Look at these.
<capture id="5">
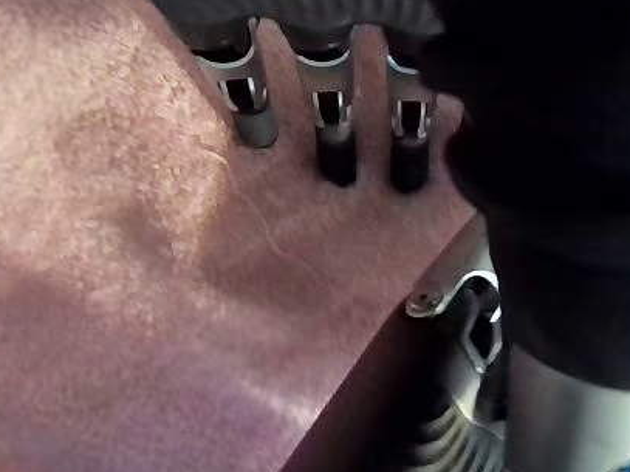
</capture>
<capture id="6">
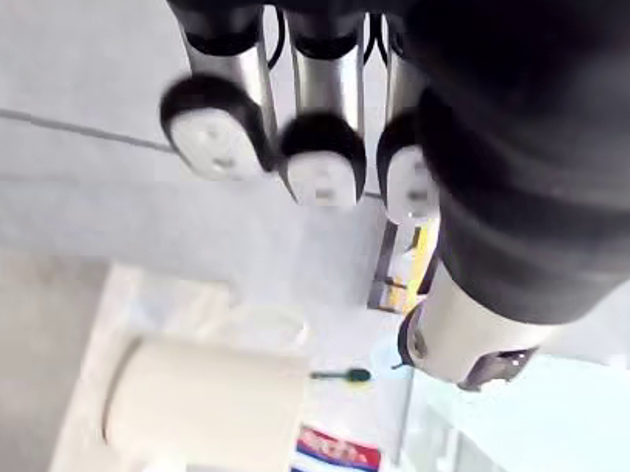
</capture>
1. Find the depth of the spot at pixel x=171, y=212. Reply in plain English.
Looks like 28.5 inches.
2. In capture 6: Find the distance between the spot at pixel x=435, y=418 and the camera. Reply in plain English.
27.3 inches, roughly.
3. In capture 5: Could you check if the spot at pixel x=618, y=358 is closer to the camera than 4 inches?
Yes.
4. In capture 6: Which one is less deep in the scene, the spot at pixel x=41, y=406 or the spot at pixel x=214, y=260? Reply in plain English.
Should be the spot at pixel x=41, y=406.
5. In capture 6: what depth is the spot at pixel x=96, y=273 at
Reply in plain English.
Its depth is about 10.2 inches.
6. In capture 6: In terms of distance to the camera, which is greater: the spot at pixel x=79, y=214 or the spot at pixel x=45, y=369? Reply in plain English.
The spot at pixel x=79, y=214 sits farther back.
